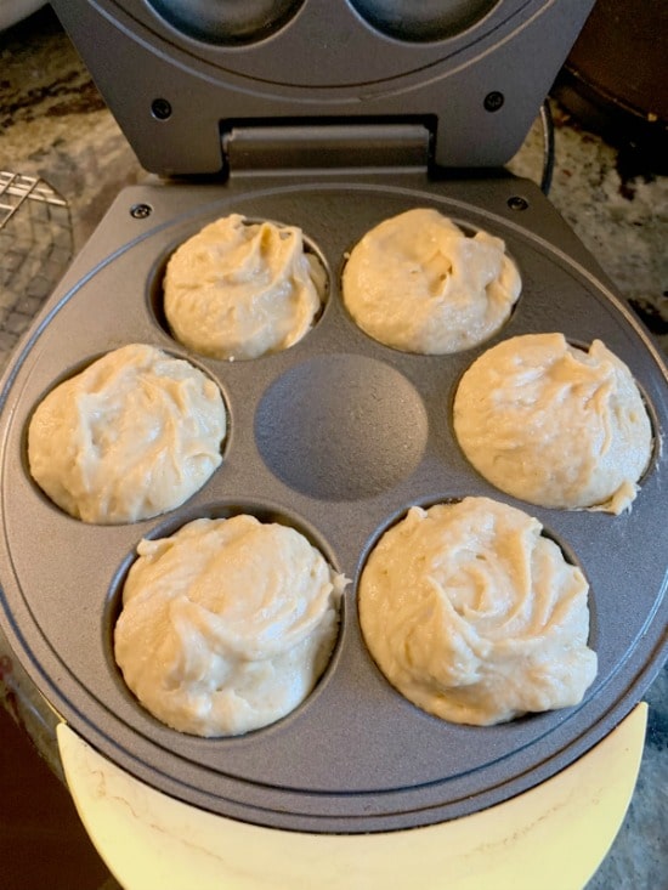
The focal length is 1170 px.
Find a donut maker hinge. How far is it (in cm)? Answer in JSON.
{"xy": [327, 146], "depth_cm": 37.9}
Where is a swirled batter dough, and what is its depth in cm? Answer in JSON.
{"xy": [477, 614], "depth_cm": 30.2}
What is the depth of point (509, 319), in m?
0.361
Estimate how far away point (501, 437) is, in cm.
33.2
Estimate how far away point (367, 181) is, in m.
0.388
